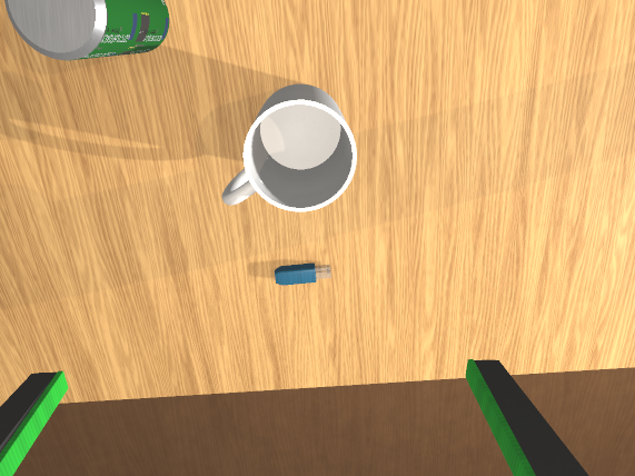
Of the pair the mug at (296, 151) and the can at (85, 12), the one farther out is the mug.
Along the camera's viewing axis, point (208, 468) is 188.2 cm out.
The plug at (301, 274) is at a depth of 43.7 cm.
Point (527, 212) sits 43.5 cm from the camera.
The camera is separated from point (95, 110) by 38.3 cm.
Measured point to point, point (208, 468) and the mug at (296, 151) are 186.1 cm apart.
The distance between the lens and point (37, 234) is 42.7 cm.
